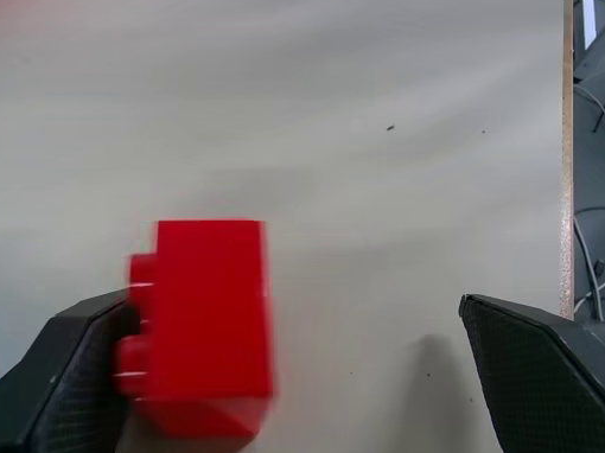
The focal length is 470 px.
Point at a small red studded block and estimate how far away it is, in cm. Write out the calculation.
Pixel: (195, 371)
Edges: (141, 329), (268, 329)
Size in pixels = 268 − 141 = 127 px
Real size ≈ 2.1 cm
Depth = focal length × real size ÷ size in pixels = 470 × 2.1 ÷ 127 = 7.8 cm
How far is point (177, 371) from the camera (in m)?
0.073
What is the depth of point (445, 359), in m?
0.109
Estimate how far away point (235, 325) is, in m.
0.079
